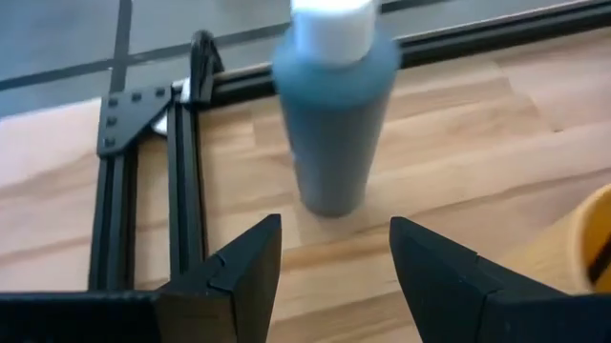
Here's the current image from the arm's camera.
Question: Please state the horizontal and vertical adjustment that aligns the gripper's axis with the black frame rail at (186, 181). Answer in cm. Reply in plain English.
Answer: In the end effector's frame, pointing the fingers straight at the black frame rail at (186, 181) calls for a shift of 10.0 cm left and 2.7 cm down.

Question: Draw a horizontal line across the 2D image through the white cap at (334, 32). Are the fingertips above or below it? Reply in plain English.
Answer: In the 2D image, the fingertips are below the white cap at (334, 32).

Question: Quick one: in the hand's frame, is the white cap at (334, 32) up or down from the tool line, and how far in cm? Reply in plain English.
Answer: In the eye-in-hand camera, the up/down gap between the gripper's aim and the white cap at (334, 32) is 6.4 cm up.

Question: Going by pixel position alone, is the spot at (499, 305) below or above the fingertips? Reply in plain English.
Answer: The spot at (499, 305) appears below the fingertips in the frame.

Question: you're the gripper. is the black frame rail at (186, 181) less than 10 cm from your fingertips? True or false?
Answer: false

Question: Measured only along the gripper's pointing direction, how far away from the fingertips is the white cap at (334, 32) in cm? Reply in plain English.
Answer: The white cap at (334, 32) lies ahead of the gripper tips, along the gripper axis, by 1.4 cm.

